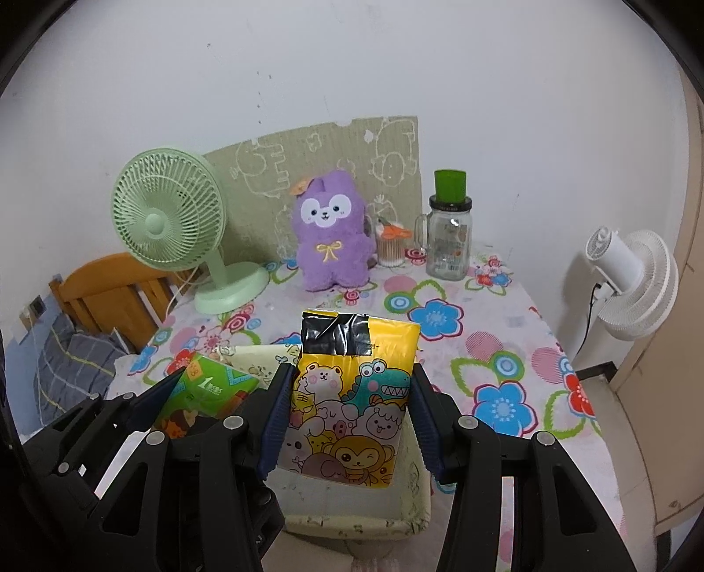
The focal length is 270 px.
Prompt: Give the green lid's coordinates in the camera frame, in centimetres, with axes x right, y down, z forward.
Response: (15.5, -18.0, 36.6)

Prompt: What are the coordinates, in centimetres, of the purple plush in a camera-centered frame with axes x right, y down, z forward?
Response: (-2.3, -8.8, 44.8)

Prompt: where is the green desk fan relative to the camera? answer as x, y, z in centimetres, using x right, y down, z forward.
Response: (-26.1, -14.8, 30.2)

